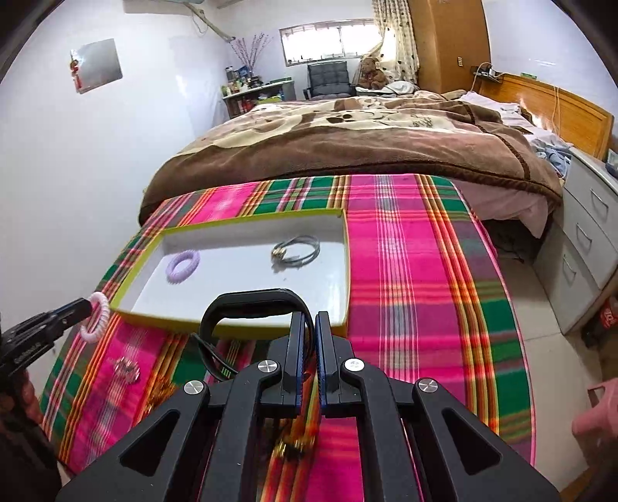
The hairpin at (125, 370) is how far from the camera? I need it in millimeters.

That's 186 millimeters.

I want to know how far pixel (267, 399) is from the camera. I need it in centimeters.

That's 6.3 centimeters.

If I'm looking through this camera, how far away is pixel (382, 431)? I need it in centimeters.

It's about 4.5 centimeters away.

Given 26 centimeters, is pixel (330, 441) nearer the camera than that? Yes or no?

yes

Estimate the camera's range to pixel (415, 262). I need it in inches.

Pixel (415, 262) sits about 9.3 inches away.

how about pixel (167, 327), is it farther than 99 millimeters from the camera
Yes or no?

yes

